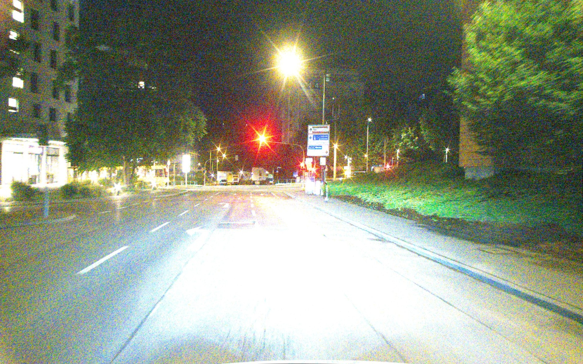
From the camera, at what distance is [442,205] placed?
17340 mm

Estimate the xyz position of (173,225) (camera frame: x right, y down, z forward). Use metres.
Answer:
(-3.77, 1.36, 15.04)

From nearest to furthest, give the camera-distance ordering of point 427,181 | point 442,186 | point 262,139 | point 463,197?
1. point 463,197
2. point 442,186
3. point 427,181
4. point 262,139

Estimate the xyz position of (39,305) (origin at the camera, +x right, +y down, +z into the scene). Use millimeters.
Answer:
(-2988, 1398, 5706)

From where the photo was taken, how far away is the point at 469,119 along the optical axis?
473 inches

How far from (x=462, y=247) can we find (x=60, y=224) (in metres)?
11.4

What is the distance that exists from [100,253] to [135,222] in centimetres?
645

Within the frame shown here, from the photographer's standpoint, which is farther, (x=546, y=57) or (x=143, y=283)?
(x=546, y=57)

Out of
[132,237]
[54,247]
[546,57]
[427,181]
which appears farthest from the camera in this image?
[427,181]

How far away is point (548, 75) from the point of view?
34.6 ft

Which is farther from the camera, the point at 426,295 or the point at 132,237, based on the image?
the point at 132,237

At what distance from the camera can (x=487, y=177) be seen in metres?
19.4

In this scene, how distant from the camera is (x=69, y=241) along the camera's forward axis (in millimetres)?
11195

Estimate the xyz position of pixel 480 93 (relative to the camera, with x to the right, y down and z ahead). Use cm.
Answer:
(451, -199, 1197)

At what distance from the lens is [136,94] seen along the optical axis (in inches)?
1461

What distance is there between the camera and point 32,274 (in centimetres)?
733

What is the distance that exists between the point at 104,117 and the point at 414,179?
23187 millimetres

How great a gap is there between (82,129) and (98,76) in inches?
215

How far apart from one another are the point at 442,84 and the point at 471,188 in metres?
45.3

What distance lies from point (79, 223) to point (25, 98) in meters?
35.9

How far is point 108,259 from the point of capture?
28.9ft

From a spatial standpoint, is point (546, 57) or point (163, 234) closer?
point (546, 57)

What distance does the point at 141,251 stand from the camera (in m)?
9.76
